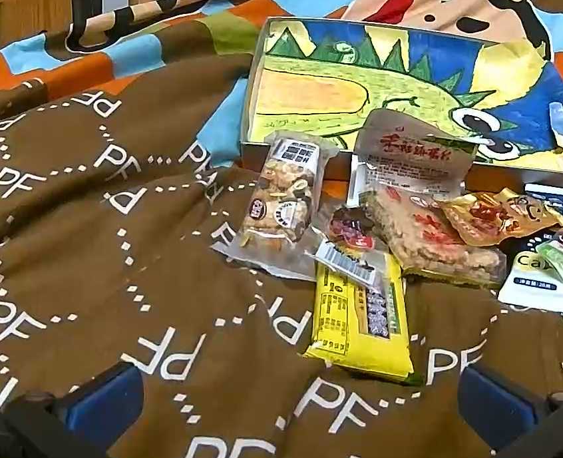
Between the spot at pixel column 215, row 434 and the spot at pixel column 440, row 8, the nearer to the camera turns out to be the spot at pixel column 215, row 434.
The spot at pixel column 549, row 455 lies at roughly 2.6 inches from the camera.
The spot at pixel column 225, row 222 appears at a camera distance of 12.2 inches.
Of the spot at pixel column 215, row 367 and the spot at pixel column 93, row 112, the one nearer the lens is the spot at pixel column 215, row 367.
